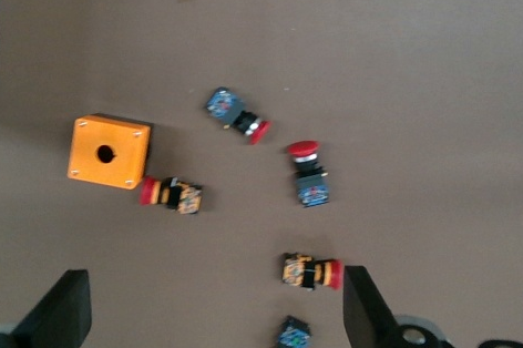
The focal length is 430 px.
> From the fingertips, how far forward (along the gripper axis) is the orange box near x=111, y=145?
approx. 0.330 m
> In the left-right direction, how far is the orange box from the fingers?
0.145 m to the left
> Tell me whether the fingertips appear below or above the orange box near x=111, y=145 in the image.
below
